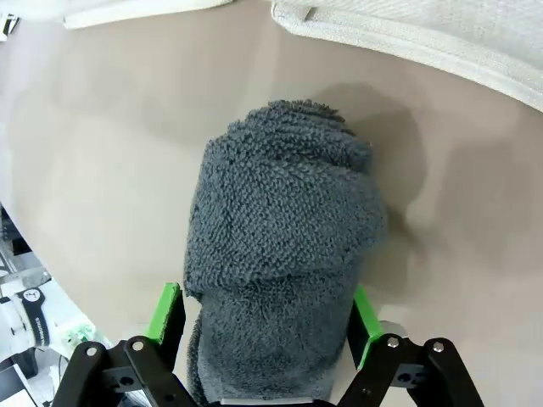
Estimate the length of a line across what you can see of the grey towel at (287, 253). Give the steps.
Actual size: about 6.0 cm
Edge pixels: (187, 253), (364, 253)
Size in the image = 364 - 187 = 177 px
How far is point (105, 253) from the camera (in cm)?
25.8
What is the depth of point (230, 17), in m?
0.17
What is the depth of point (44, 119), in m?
0.30
